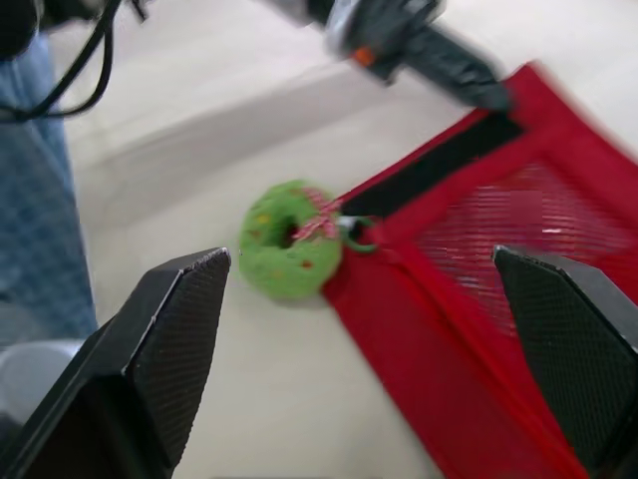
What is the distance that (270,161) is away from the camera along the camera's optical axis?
264 millimetres

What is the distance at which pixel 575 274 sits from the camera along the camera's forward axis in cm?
7.3

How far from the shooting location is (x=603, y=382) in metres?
0.063

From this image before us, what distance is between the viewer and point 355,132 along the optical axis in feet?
0.886

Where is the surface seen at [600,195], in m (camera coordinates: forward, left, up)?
(0.200, -0.147, 0.023)

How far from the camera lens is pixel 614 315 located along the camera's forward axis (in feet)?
0.208

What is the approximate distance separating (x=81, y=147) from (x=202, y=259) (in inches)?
10.63

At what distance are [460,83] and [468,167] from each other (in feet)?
0.169

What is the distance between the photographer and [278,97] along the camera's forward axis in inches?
12.13

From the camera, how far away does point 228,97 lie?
314 mm

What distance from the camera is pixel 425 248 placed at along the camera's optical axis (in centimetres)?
20.1

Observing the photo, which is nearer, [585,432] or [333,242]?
[585,432]

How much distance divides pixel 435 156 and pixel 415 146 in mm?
30

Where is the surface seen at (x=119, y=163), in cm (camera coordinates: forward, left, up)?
(27.9, 14.3, 5.5)

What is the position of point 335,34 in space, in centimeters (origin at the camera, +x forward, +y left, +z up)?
(22.6, -1.0, 11.9)

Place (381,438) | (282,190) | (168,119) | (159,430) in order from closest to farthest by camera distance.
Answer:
(159,430) → (381,438) → (282,190) → (168,119)

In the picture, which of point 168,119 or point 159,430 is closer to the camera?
point 159,430

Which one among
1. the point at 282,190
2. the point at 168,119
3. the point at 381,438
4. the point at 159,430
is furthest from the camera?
the point at 168,119

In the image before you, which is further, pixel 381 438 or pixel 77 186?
pixel 77 186

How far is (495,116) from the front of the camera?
0.755 feet

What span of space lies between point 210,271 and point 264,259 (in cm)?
10.9

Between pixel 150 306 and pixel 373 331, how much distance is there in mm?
133

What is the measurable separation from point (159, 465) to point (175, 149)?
0.254 m
